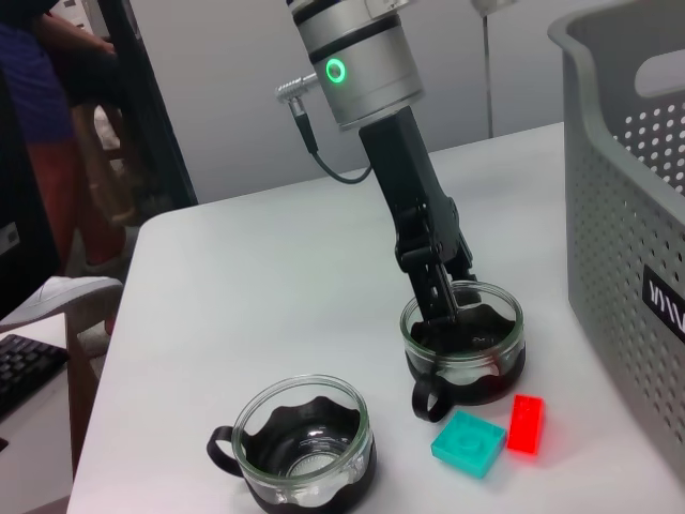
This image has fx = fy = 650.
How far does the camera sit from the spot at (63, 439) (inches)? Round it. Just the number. 29
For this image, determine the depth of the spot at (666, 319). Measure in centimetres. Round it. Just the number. 30
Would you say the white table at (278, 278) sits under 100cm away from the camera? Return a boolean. True
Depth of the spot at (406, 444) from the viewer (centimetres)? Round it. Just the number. 38
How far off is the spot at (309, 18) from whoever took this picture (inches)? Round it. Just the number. 13
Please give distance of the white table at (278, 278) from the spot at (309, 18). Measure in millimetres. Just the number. 264
